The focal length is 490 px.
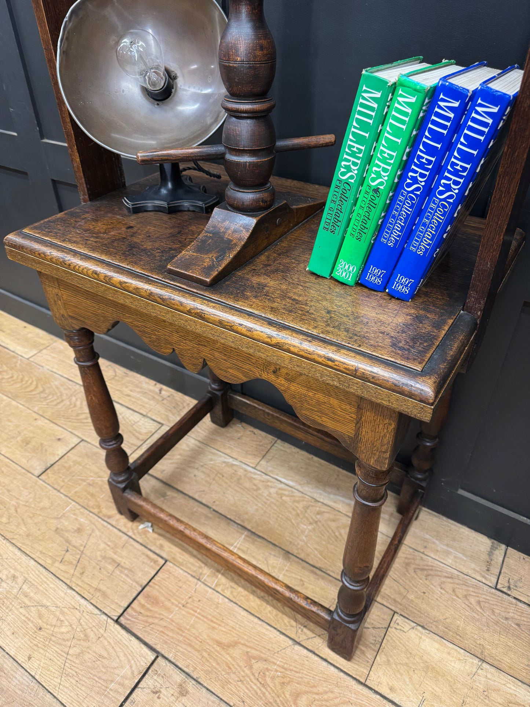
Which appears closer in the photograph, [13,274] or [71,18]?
[71,18]

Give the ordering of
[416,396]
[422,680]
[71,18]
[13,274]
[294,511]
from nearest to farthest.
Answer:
[416,396] → [71,18] → [422,680] → [294,511] → [13,274]

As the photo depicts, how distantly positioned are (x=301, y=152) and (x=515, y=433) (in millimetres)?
859

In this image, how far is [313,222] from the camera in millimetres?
966

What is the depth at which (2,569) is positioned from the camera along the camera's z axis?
131 centimetres

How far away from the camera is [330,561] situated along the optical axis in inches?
52.3

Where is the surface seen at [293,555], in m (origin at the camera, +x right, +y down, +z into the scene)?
(0.08, 0.55, 1.34)

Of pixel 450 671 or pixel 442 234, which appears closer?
pixel 442 234

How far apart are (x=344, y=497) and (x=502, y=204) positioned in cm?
107

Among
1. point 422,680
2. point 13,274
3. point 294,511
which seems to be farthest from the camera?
point 13,274

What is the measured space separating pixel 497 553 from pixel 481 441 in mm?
343

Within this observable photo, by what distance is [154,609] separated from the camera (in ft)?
4.02

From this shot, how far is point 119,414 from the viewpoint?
5.90 ft

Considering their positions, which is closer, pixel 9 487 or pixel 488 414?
pixel 488 414

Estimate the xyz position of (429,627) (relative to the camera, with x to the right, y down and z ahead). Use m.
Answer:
(0.40, 0.66, 1.19)

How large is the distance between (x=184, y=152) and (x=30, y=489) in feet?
3.86

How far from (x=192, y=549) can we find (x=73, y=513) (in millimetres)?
385

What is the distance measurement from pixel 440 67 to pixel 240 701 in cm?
127

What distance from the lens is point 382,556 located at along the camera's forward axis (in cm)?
129

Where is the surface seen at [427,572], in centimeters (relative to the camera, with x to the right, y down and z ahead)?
(43, 59, 131)

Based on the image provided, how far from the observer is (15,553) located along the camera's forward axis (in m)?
1.34

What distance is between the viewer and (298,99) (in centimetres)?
109

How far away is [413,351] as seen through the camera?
2.15 feet
